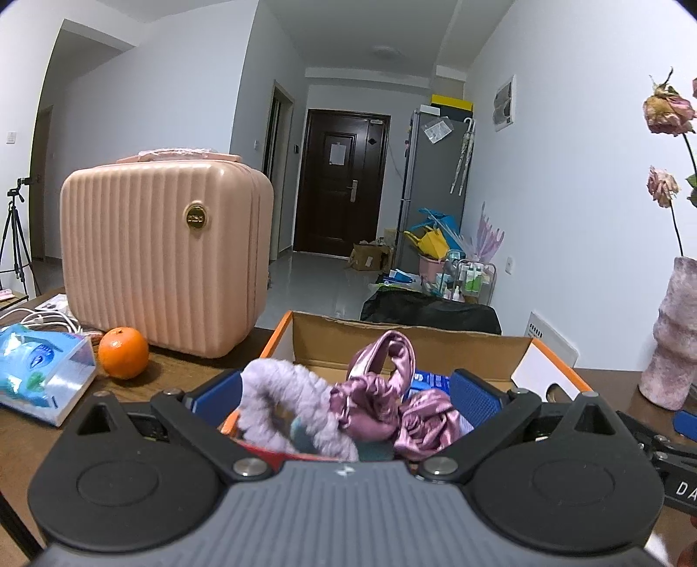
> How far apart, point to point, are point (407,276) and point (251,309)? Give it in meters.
2.41 metres
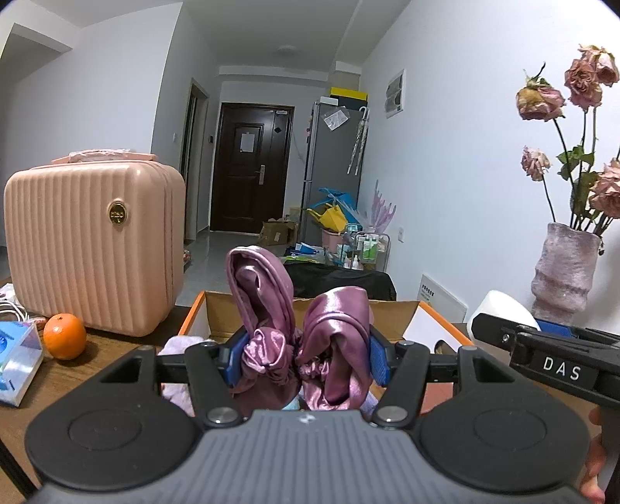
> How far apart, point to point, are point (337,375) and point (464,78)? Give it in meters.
1.43 metres
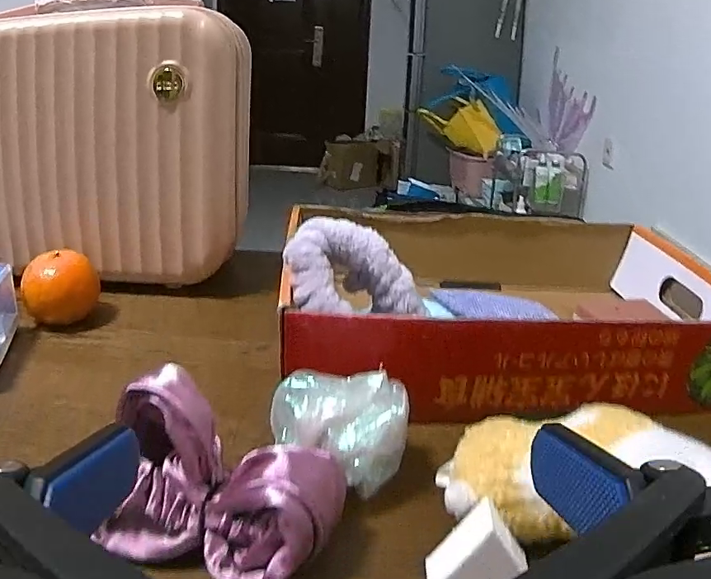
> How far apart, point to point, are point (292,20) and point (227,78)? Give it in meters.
4.31 metres
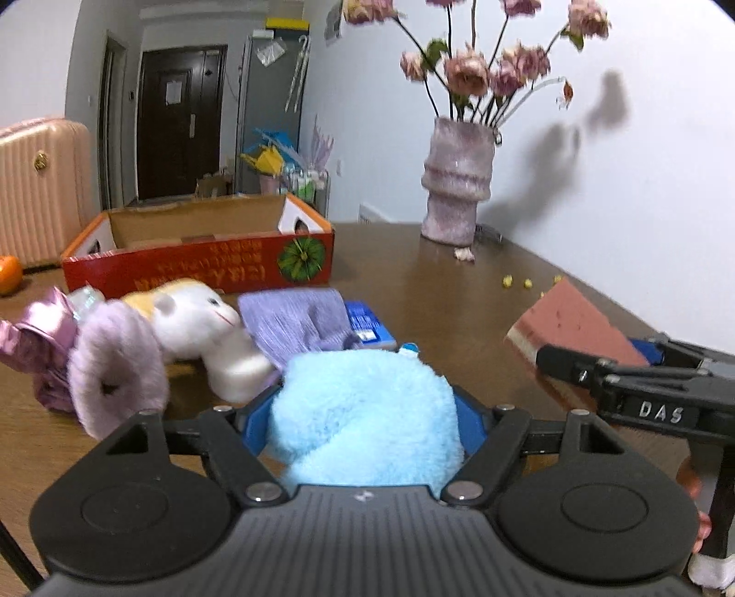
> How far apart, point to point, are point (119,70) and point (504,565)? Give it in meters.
4.40 metres
